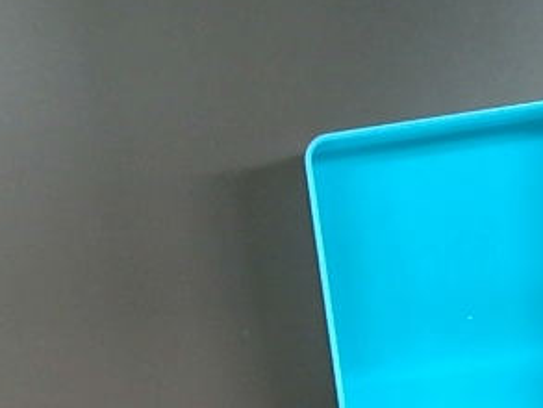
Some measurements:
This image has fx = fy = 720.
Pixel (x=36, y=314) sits 51.4 cm from the camera.
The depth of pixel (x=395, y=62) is 52.0 cm.
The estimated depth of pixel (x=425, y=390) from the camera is 54.1 cm.
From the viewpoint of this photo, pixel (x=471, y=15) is 52.3 cm away.
